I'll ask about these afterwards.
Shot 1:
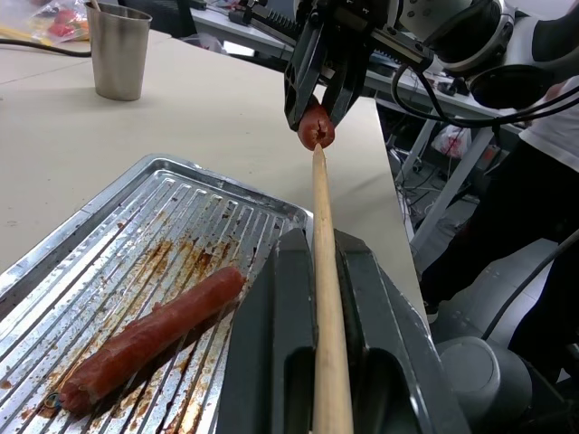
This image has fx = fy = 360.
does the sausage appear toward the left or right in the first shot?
left

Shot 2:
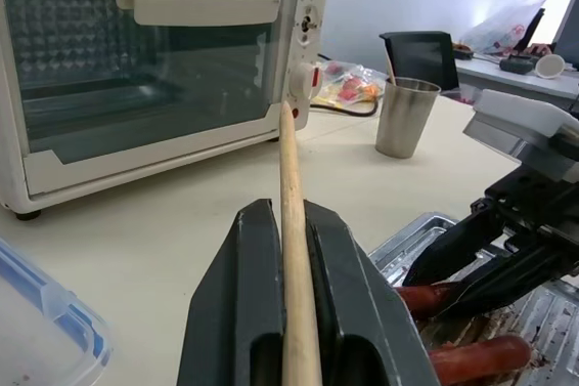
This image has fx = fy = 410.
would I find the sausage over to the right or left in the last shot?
right

